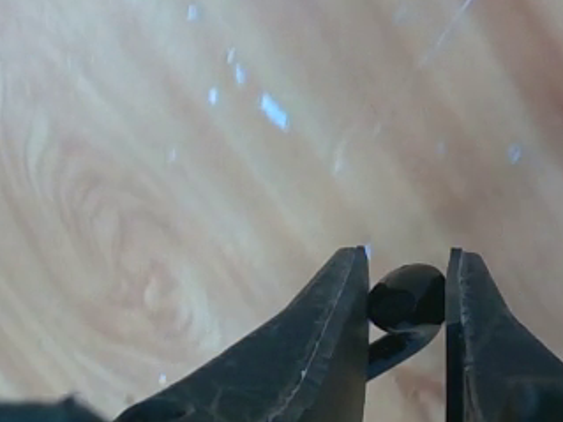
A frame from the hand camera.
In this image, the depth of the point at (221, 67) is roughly 17 cm.
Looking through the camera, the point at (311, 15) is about 16 cm away.
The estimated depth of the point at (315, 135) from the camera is 17 cm.
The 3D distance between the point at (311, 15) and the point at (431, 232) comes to 6 cm.
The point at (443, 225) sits 17 cm from the camera.
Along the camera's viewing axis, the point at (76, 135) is 18 cm out.
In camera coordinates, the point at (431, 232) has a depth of 17 cm.
